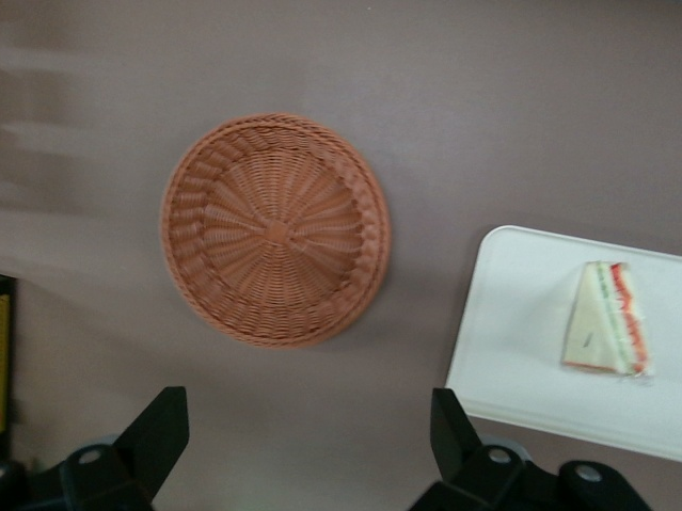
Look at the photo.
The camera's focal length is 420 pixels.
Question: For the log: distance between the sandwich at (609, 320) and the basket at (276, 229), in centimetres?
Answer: 41.8 cm.

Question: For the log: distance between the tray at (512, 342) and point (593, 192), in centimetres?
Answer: 21.7 cm.

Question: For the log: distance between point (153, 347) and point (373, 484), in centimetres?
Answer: 38.9 cm.

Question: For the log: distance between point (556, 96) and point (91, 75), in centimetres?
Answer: 60.8 cm.

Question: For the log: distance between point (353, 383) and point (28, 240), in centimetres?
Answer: 52.6 cm.

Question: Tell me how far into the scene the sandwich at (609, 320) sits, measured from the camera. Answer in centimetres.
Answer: 47.3 cm.

